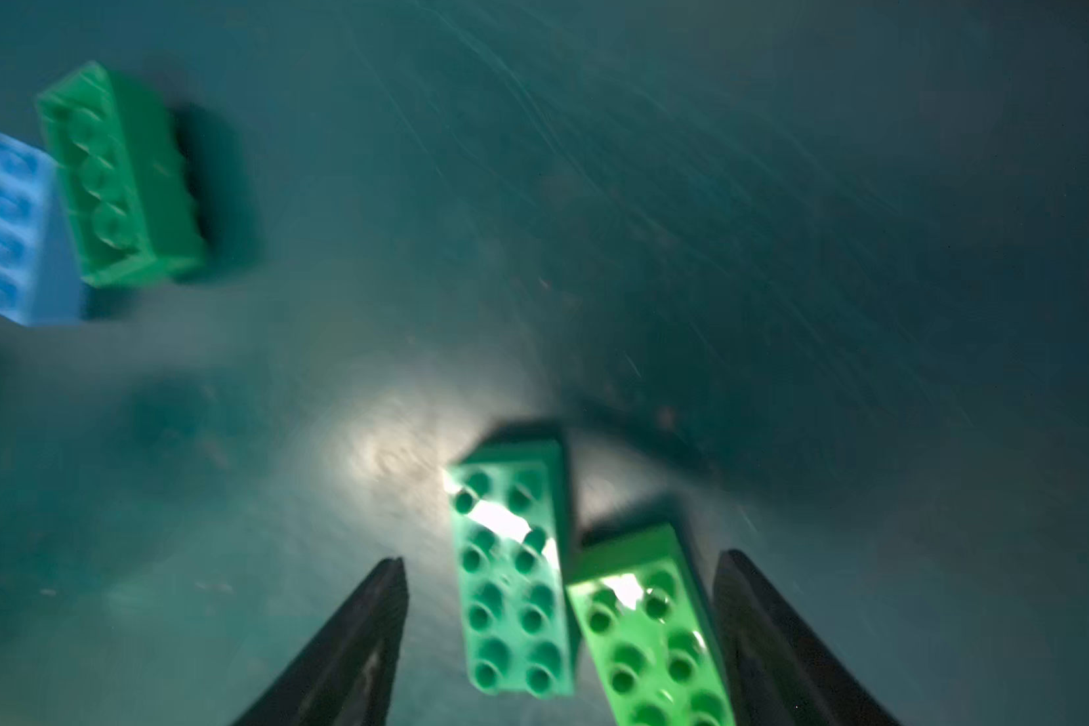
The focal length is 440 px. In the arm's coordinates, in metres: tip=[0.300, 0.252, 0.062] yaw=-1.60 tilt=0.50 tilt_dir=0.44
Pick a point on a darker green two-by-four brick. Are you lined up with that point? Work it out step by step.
Darker green two-by-four brick: pixel (515, 564)
Going straight down, the gripper lands at: (567, 512)
Gap right in the image ≈ -0.014 m
Gap up in the image ≈ -0.011 m
Image right, in the arm's axes = (cos(yaw), sin(yaw)) = (cos(-1.60), sin(-1.60)) = (-0.029, -1.000)
Image up, in the arm's axes = (-sin(yaw), cos(yaw)) = (1.000, -0.029)
Move = gap right × image right + gap up × image up = -0.014 × (-0.029, -1.000) + (-0.011) × (1.000, -0.029) = (-0.011, 0.014) m
New position = tip + move = (0.300, 0.252) + (-0.011, 0.014) = (0.289, 0.266) m
Length of the move = √((-0.011)² + 0.014²) = 0.018 m
Lined up (within 0.02 m)? 0.018 < 0.02, so yes
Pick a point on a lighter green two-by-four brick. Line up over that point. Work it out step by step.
Lighter green two-by-four brick: pixel (651, 639)
Going straight down, the gripper lands at: (567, 512)
Gap right in the image ≈ 0.024 m
Gap up in the image ≈ -0.029 m
Image right, in the arm's axes = (cos(yaw), sin(yaw)) = (cos(-1.60), sin(-1.60)) = (-0.029, -1.000)
Image up, in the arm's axes = (-sin(yaw), cos(yaw)) = (1.000, -0.029)
Move = gap right × image right + gap up × image up = 0.024 × (-0.029, -1.000) + (-0.029) × (1.000, -0.029) = (-0.030, -0.023) m
New position = tip + move = (0.300, 0.252) + (-0.030, -0.023) = (0.270, 0.229) m
Length of the move = √((-0.030)² + (-0.023)²) = 0.038 m
Lined up already (within 0.02 m)? 0.038 ≥ 0.02, so no
